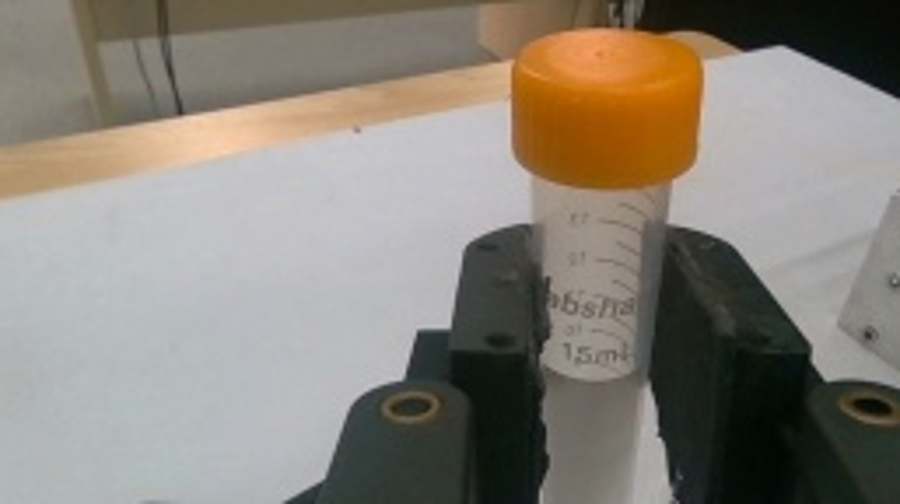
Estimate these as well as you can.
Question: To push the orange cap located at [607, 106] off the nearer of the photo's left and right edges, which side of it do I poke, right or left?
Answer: Left

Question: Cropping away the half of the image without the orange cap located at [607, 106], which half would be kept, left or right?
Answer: Right

